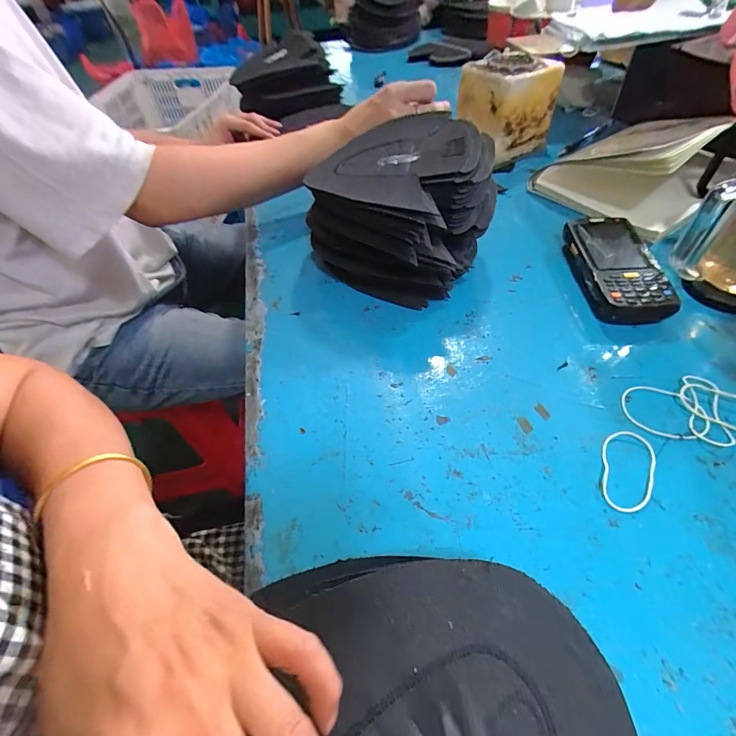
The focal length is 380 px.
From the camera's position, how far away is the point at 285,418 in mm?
332

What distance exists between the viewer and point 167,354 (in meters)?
0.615

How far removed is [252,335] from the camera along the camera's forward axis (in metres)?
0.397

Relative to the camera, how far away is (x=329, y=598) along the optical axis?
19.2 cm

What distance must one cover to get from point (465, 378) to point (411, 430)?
0.240 feet

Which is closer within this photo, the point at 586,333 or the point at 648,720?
the point at 648,720

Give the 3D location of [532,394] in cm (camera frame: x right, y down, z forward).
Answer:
(14.2, 2.3, 33.3)

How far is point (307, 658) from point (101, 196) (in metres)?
0.455

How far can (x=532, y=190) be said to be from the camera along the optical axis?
0.551 m

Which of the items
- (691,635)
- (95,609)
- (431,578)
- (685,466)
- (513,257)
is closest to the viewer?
(95,609)

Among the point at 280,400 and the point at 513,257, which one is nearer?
the point at 280,400

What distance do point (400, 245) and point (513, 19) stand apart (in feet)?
3.604

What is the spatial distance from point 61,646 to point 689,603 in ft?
1.065

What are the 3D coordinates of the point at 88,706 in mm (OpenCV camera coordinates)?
(-98, 119, 135)

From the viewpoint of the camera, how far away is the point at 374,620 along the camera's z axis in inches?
7.39

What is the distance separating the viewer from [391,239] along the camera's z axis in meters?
0.342

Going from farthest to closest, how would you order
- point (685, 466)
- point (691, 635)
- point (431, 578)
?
point (685, 466) → point (691, 635) → point (431, 578)

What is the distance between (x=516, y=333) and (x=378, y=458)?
192mm

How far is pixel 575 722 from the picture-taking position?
16.6cm

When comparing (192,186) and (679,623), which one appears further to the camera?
(192,186)

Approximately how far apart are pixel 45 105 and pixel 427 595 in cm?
52.1

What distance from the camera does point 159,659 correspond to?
14.5cm

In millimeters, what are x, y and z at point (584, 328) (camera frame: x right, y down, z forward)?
(212, -39, 376)
